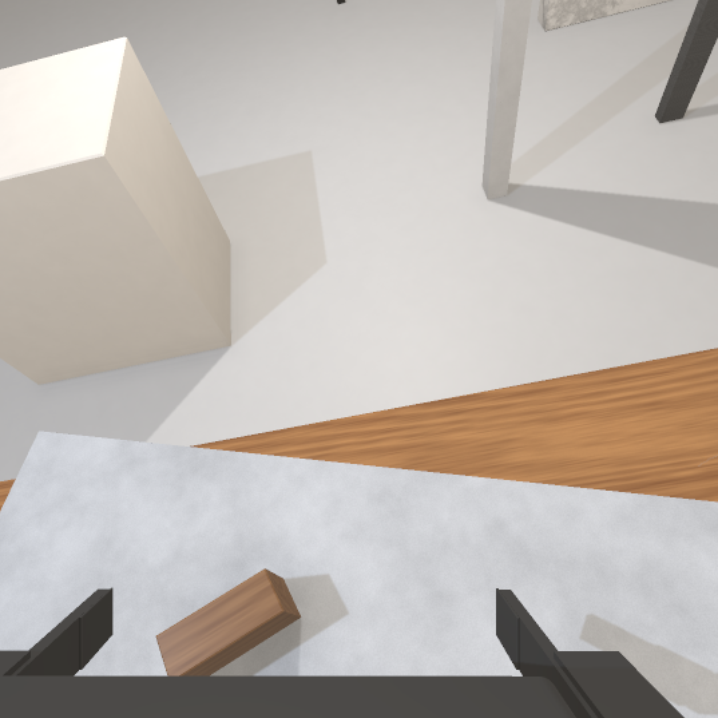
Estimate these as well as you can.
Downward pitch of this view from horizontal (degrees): 58
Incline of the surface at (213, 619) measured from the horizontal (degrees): 0
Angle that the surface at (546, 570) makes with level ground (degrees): 0
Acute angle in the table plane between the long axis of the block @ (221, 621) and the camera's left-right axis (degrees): 30
